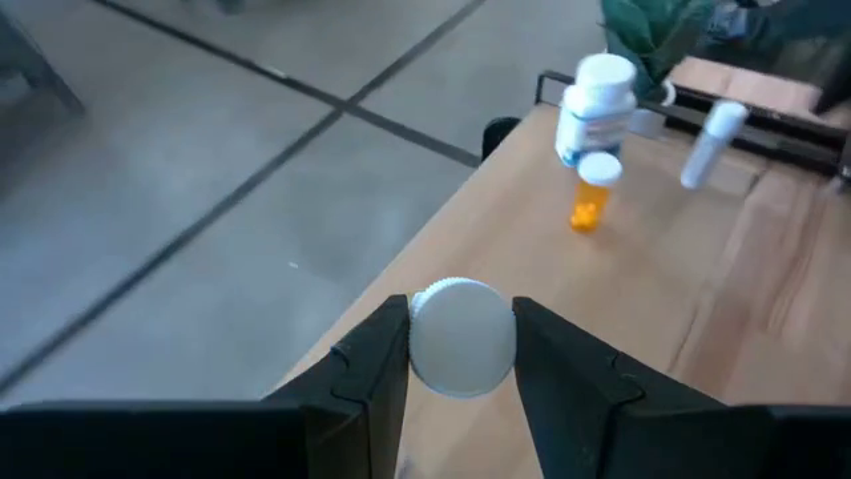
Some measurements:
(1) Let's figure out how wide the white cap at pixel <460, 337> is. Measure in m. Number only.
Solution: 0.023
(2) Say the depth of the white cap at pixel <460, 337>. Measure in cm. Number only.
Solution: 9.1
